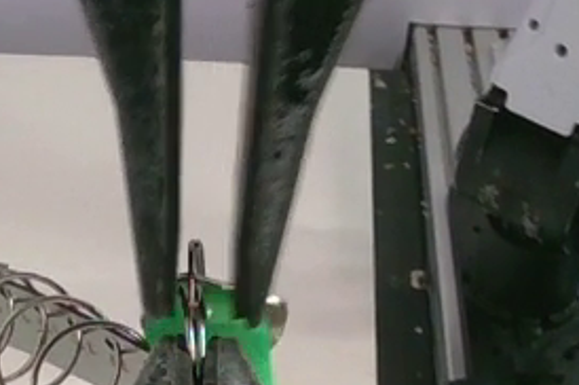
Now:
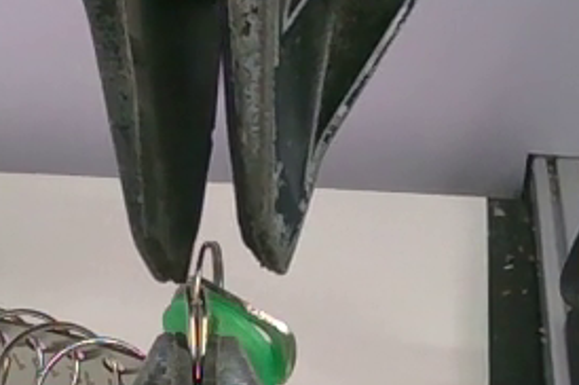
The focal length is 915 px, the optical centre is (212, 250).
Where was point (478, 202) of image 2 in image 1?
[360, 74]
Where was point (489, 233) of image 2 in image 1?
[371, 107]
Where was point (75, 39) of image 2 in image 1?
out of view
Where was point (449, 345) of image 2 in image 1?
[334, 223]
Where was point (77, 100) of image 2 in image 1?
out of view
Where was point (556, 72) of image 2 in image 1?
out of view
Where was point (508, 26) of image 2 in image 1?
out of view
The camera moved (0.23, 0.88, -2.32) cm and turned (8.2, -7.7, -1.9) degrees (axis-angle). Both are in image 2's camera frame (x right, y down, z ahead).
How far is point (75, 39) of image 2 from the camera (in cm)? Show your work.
In image 1: out of view, so can't triangulate
Estimated depth ~ 82.5 cm
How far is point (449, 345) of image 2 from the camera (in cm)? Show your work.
In image 1: (334, 223)
Lens distortion: small
Without the rotation = (334, 223) rotated by (-8.2, 7.7, 1.9) degrees = (462, 362)
Disparity in y = 362 - 345 = 17 px
Pixels from centre = 362 - 250 = 112 px
Depth = (focal length * move down - pixels from centre * move ahead) / disparity = (915 * 0.88 - 112 * (-2.32)) / 17 = (805.2 - (-259.84)) / 17 = 1065.04 / 17 = 62.6 cm
